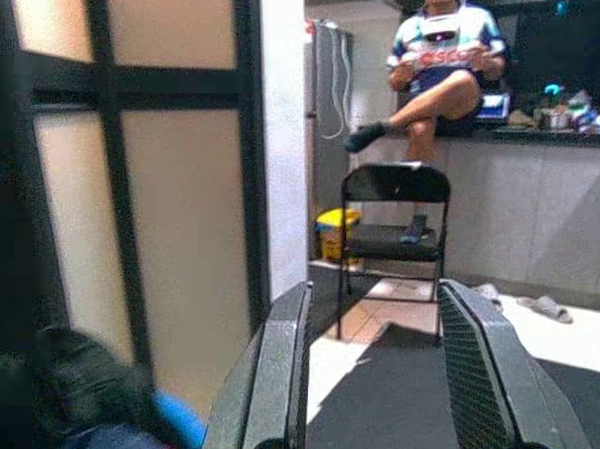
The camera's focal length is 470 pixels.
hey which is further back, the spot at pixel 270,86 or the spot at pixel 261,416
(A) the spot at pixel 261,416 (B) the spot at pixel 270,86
B
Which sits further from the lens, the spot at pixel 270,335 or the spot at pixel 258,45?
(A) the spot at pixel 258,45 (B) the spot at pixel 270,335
A
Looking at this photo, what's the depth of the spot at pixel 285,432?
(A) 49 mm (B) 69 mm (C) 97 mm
B
